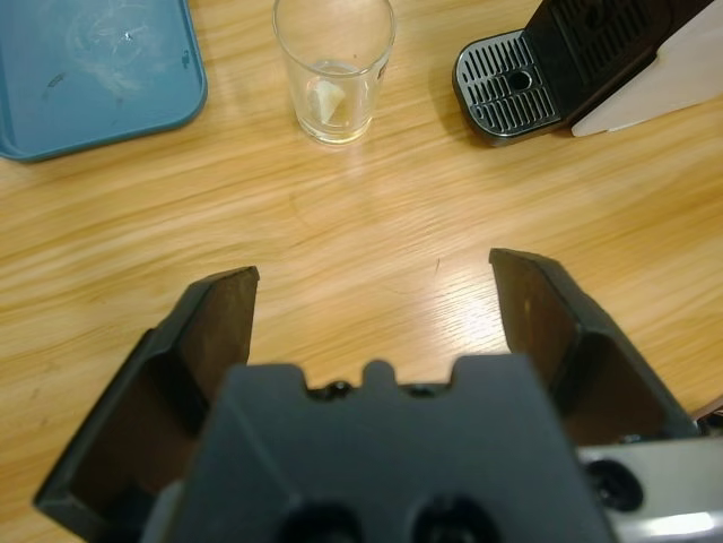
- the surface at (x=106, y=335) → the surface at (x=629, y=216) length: 44.5 cm
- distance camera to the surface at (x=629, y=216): 30.2 cm
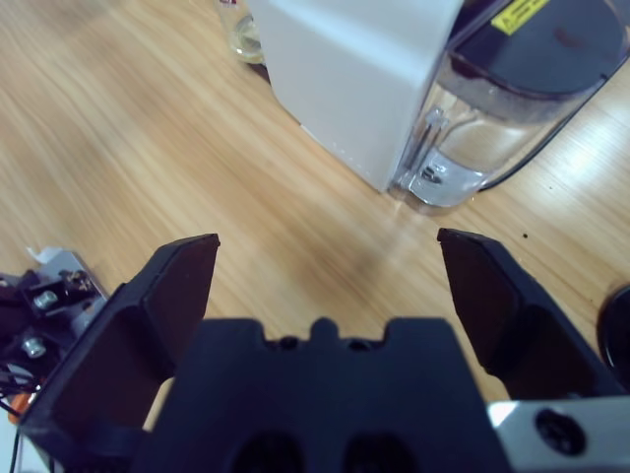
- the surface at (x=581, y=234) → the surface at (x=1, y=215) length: 62.5 cm
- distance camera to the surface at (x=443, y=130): 19.8 cm
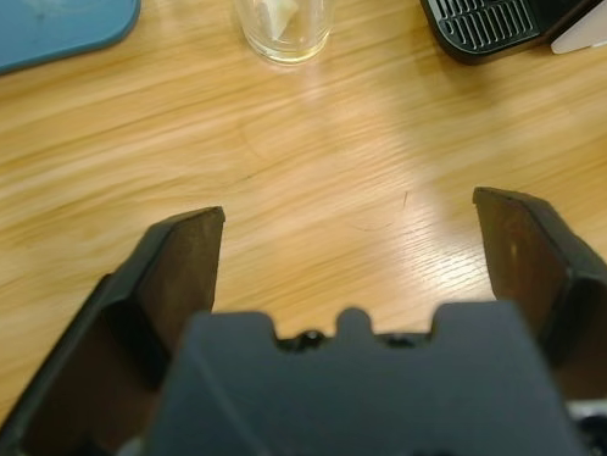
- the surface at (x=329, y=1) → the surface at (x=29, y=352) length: 29.1 cm
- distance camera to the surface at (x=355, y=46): 27.2 cm
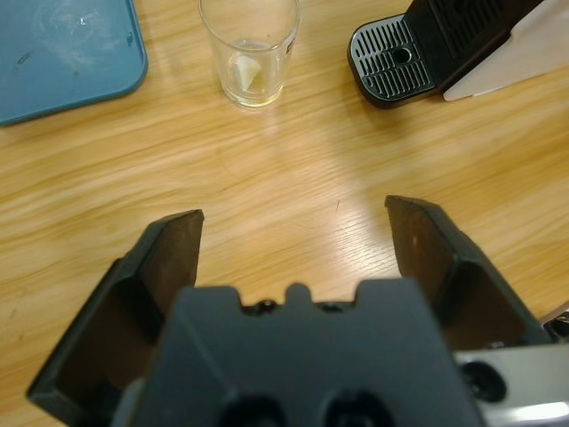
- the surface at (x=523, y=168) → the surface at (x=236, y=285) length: 35.1 cm
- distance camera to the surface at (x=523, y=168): 30.4 cm
